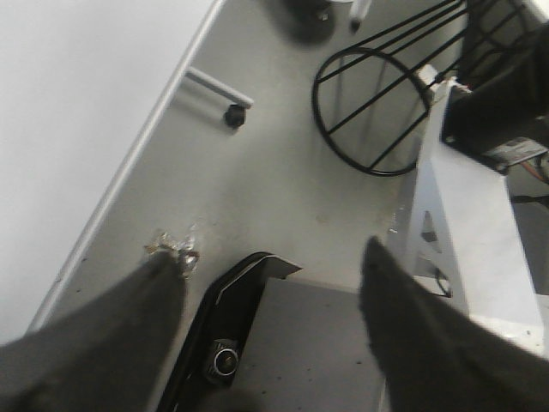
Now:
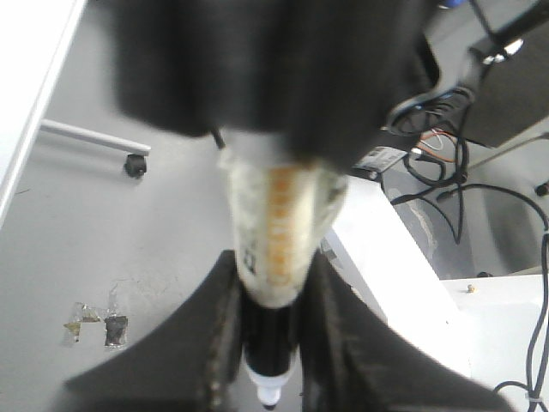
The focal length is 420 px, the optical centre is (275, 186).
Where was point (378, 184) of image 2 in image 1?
[503, 177]
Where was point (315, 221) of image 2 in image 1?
moved
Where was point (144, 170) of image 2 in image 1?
[242, 122]
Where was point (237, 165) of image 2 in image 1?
moved
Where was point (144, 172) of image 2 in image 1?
[241, 124]
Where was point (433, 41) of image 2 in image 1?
out of view
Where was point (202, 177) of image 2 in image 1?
[292, 142]
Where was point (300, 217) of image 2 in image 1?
moved
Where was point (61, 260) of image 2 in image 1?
[153, 187]
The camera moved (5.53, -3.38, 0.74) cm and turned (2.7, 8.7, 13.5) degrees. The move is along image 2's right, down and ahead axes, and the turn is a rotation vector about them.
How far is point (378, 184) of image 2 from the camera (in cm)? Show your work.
Same point in image 1: (503, 177)
Lens distortion: small
With the camera's turn undone = (503, 177) rotated by (-2.7, -8.7, -13.5) degrees = (421, 154)
Shift in x = 421 - 378 = 43 px
Pixels from centre = 421 - 275 = 146 px
Depth = (focal length * move right - pixels from centre * move ahead) / shift = (420 * 5.53 - 146 * 0.74) / 43 = (2322.6 - 108.04) / 43 = 2214.56 / 43 = 51.5 cm
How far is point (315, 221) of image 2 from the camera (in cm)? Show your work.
Same point in image 1: it moved, so can't triangulate
Estimated depth ≈ 9.8 cm
